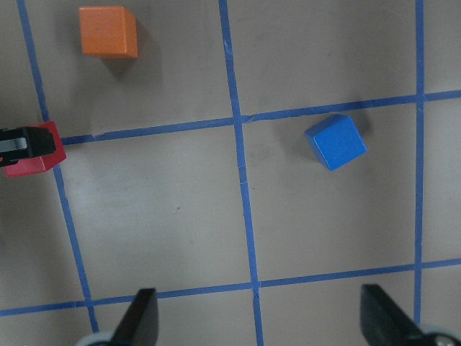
What is the projected distance from the fingertips to the red block near (42,163) along the approach direction, in centimetres? Round it.
That'd be 21cm.
how far left or right do the fingers have to go to be in line with the red block near (42,163)
In centimetres, please. Round it.
Approximately 22cm to the left.
